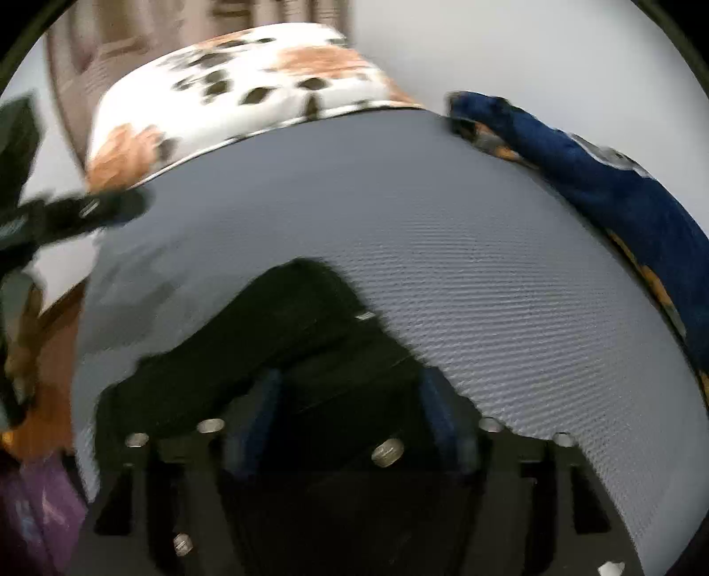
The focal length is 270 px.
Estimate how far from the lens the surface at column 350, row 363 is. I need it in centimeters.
13.7 centimeters
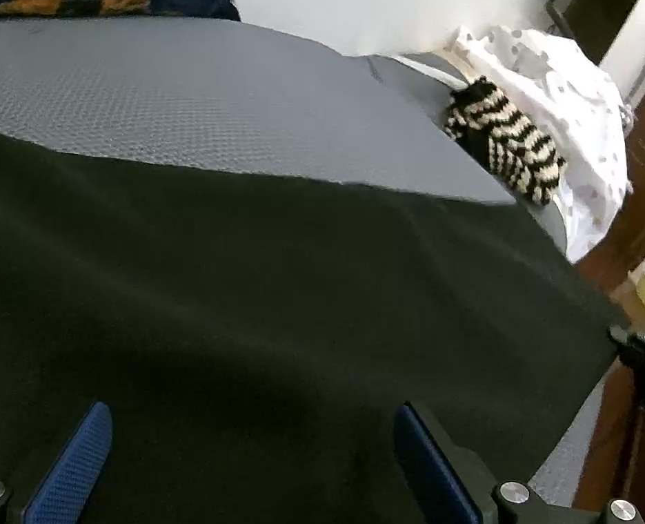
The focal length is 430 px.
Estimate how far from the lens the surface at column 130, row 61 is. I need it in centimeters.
29.9 centimeters
